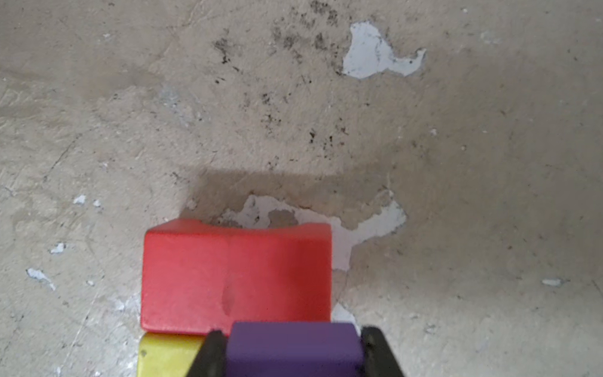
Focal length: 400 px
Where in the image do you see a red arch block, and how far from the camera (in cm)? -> x=236, y=275, 13 cm
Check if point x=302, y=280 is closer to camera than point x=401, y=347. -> yes
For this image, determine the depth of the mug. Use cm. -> This photo doesn't show any mug.
